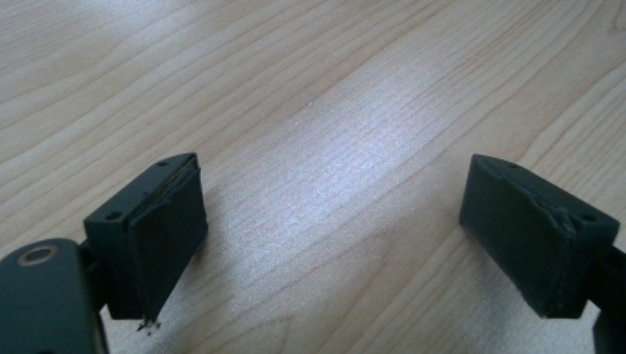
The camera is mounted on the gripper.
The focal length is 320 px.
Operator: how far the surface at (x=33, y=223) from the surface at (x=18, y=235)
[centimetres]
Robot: About 0.5cm.
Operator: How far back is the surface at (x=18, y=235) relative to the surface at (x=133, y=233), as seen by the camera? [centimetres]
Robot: About 3.7cm.
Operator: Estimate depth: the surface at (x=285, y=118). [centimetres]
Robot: About 11.8cm.
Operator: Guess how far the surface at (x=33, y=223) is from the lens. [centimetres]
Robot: About 10.0cm.
